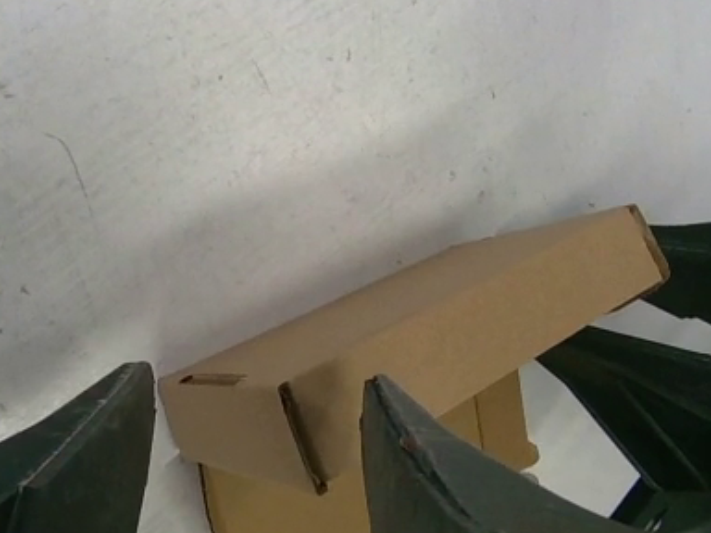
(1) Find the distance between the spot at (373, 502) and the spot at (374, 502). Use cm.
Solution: Looks like 0.3 cm.
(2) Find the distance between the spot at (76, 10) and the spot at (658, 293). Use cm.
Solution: Looks like 21.3 cm.
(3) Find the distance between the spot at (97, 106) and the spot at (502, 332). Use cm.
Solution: Looks like 12.6 cm.
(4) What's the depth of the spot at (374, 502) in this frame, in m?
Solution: I'd say 0.122 m.
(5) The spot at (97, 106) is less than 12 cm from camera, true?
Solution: no
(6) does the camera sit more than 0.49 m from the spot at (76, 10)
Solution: no
